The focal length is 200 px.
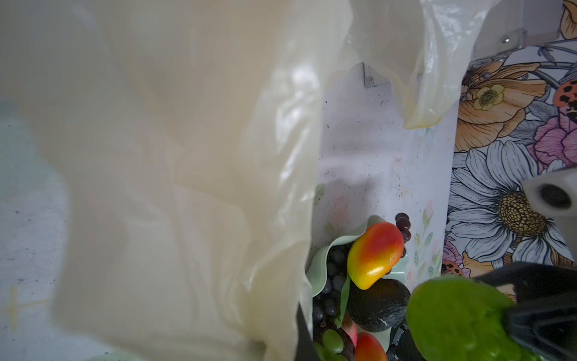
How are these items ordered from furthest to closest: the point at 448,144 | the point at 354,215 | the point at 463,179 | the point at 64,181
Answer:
the point at 463,179 > the point at 448,144 > the point at 354,215 > the point at 64,181

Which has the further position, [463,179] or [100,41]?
[463,179]

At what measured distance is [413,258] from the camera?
1.607 feet

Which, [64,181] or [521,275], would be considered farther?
[521,275]

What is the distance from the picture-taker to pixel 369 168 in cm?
35.1

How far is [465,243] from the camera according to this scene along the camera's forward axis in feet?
2.008

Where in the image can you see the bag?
(187, 156)

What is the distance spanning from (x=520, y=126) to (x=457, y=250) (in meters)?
0.360

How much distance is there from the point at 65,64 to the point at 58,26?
2.3 centimetres

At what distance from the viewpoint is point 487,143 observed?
557mm

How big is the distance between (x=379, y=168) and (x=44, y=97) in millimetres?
413

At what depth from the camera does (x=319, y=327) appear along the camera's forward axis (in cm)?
23.7

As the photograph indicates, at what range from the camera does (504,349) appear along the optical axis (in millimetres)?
124

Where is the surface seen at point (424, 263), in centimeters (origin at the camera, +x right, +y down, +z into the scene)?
(37.5, 22.0, 53.0)

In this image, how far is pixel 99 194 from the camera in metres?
0.158

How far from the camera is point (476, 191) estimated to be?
0.582 metres

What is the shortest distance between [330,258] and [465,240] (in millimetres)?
611

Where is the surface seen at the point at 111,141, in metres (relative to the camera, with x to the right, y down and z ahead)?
(-0.131, -0.024, 0.157)
